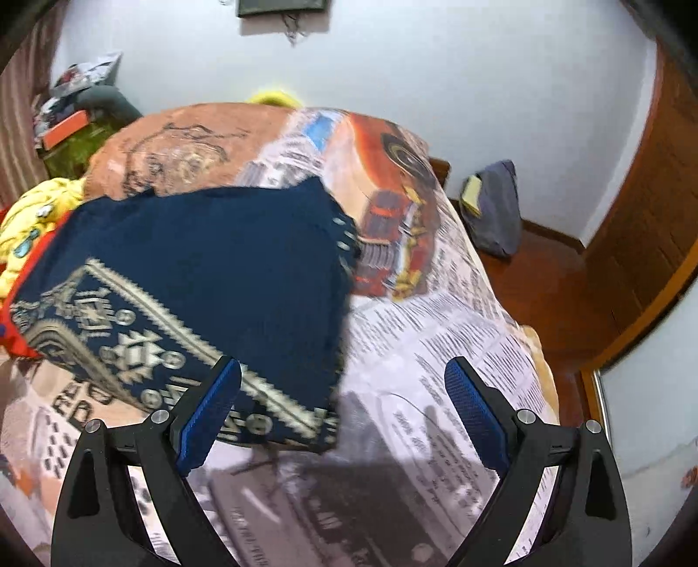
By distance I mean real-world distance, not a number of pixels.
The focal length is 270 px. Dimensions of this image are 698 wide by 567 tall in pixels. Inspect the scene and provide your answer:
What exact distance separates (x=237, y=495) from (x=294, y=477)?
3.6 cm

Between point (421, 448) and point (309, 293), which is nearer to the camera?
point (421, 448)

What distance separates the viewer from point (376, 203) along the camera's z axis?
14.80 inches

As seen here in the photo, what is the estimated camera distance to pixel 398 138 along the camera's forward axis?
1.664ft

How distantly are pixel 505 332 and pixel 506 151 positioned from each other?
1.290 m

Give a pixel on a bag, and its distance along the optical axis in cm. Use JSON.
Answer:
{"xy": [496, 209], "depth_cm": 105.0}

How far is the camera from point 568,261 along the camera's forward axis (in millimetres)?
1235

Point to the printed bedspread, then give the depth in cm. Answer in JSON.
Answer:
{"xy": [458, 331], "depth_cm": 21.4}

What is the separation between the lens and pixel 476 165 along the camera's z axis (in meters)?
1.138

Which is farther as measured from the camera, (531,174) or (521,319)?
(531,174)

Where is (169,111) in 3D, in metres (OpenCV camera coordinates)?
(-0.406, -0.419, 0.436)

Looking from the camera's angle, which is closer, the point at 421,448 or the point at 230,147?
the point at 421,448

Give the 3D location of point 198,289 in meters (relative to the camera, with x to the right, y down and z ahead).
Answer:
(-0.098, 0.001, 0.167)

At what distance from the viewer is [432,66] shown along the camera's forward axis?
2.655 ft

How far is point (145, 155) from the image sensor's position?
36.5cm

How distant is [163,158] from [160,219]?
317 mm

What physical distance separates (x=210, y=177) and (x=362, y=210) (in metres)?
0.237

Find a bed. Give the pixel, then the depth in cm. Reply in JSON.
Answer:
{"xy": [437, 348], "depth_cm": 19.5}

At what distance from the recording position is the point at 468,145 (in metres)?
1.070

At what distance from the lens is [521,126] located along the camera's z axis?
3.008 ft
